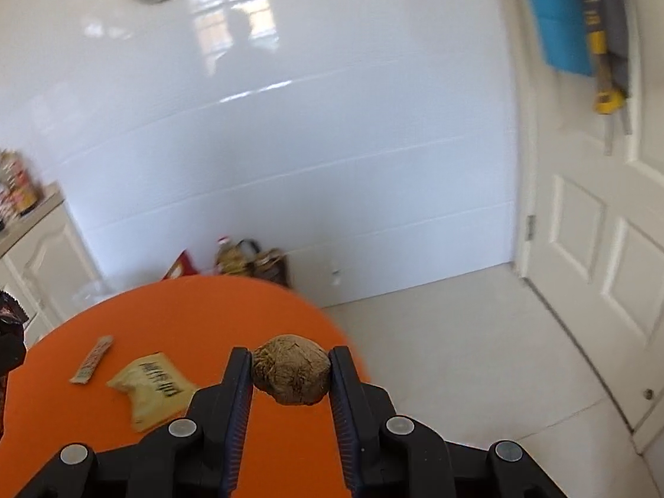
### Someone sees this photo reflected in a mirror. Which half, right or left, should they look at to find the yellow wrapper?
right

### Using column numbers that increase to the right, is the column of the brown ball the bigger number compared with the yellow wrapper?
yes

